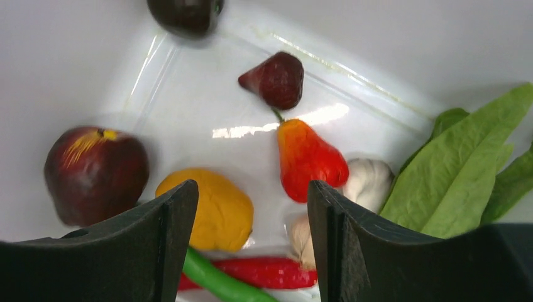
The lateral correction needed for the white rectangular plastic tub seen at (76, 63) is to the left.
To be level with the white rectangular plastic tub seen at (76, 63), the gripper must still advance 0.110 m.
